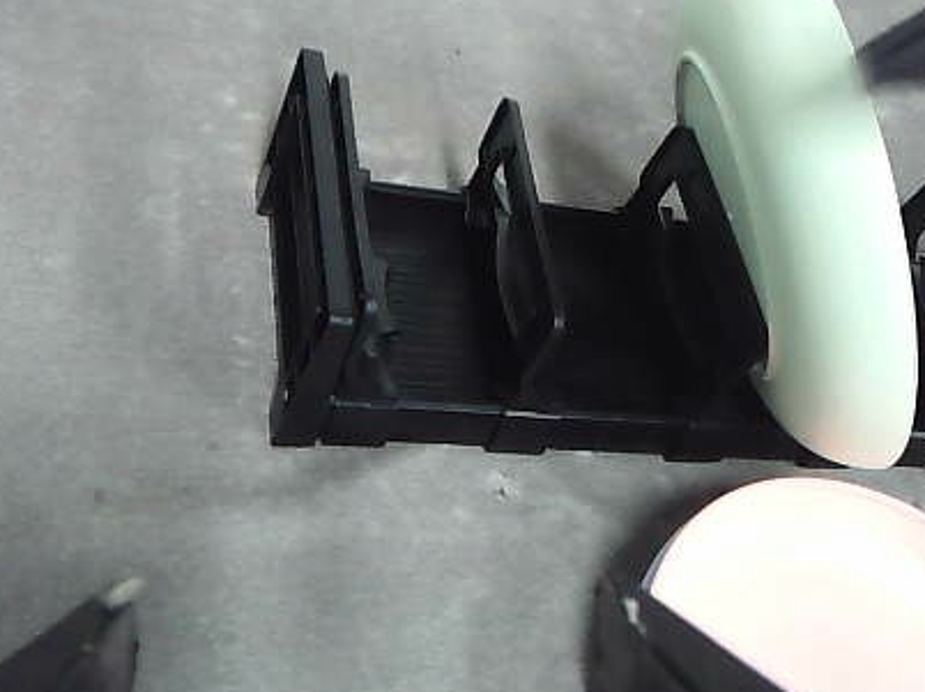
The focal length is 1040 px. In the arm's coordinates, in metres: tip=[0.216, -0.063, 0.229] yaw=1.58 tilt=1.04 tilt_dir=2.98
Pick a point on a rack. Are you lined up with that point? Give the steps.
Rack: pixel (537, 300)
Where the gripper would land, going straight down: below the picture
Offset right in the picture: about 0.097 m
Offset up in the picture: about 0.182 m
Picture right, in the arm's axes = (cos(yaw), sin(yaw)) = (cos(1.58), sin(1.58)) = (-0.009, 1.000)
Picture up, in the arm's axes = (-sin(yaw), cos(yaw)) = (-1.000, -0.009)
Move = offset right * picture right + offset up * picture up = 0.097 * (-0.009, 1.000) + 0.182 * (-1.000, -0.009) = (-0.183, 0.095) m
New position = tip + move = (0.216, -0.063) + (-0.183, 0.095) = (0.033, 0.032) m
Length of the move = sqrt((-0.183)^2 + 0.095^2) = 0.206 m
Lined up (within 0.02 m)? 0.206 >= 0.02, so no
